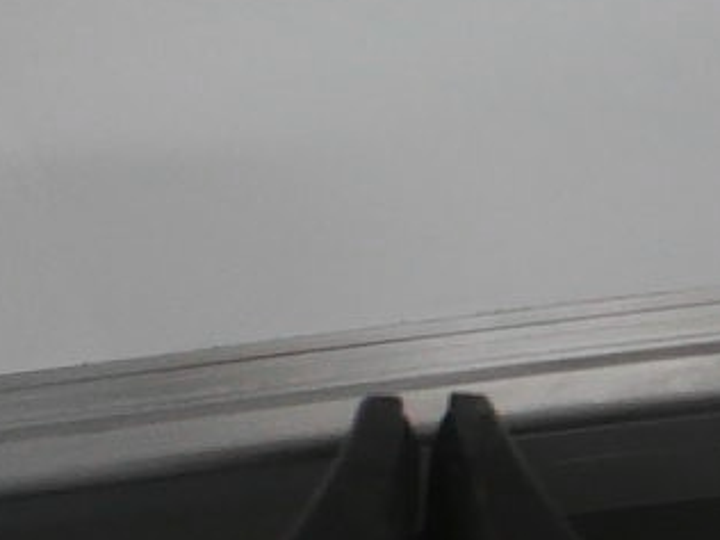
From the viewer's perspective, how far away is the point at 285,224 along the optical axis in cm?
20.5

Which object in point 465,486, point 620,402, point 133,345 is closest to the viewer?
point 465,486

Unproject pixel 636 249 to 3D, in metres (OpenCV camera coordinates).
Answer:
(0.049, -0.004, 0.198)

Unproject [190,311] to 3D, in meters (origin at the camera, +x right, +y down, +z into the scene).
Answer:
(-0.030, 0.007, 0.206)

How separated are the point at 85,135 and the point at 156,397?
0.05 meters

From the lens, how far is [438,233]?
20.2cm

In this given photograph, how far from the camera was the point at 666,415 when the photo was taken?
184 millimetres

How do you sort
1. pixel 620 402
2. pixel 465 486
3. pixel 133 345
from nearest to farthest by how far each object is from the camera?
pixel 465 486, pixel 620 402, pixel 133 345

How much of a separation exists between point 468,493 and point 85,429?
10.1cm

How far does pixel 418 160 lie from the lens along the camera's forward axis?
0.20m

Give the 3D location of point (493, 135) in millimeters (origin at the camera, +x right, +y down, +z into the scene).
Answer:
(24, -24, 202)

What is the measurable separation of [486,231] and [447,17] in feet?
0.13

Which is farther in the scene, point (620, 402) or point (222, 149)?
point (222, 149)

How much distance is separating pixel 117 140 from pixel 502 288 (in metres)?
0.08

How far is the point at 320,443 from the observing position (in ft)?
0.58

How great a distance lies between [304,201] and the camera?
20.5cm

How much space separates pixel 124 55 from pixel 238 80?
0.87 inches

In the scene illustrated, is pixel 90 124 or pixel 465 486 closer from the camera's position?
pixel 465 486

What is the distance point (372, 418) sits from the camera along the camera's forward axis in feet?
0.35

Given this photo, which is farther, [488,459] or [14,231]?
[14,231]

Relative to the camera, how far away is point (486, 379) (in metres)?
0.19

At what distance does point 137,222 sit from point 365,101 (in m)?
0.05

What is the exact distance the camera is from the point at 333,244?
20.4cm
